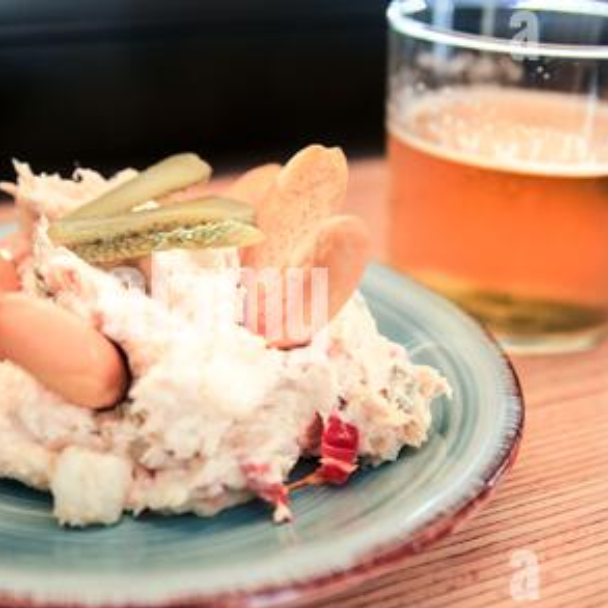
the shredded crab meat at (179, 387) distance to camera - 34 cm
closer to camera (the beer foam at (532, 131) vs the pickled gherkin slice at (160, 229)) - The pickled gherkin slice
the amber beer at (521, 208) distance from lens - 46 cm
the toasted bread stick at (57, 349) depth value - 34 cm
